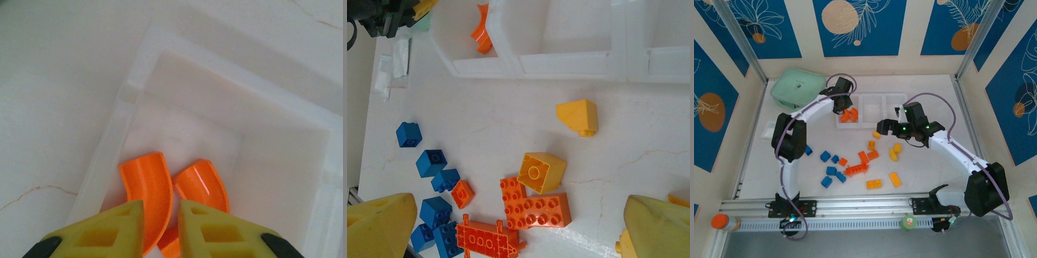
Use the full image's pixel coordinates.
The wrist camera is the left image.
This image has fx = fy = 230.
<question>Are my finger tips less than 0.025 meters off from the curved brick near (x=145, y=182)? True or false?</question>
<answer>false</answer>
